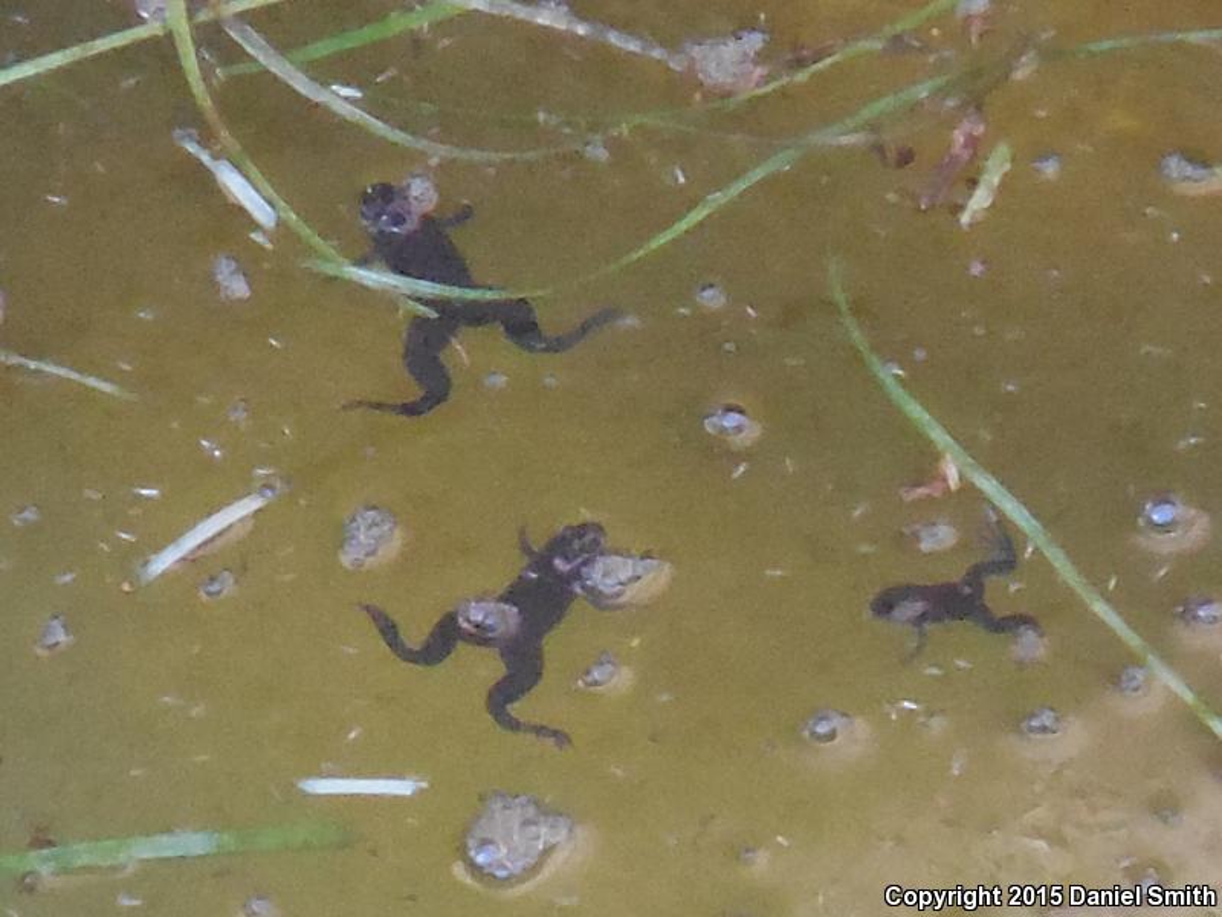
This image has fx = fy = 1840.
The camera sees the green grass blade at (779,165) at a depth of 34.5 centimeters.
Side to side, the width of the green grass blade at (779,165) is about 0.3 centimeters.
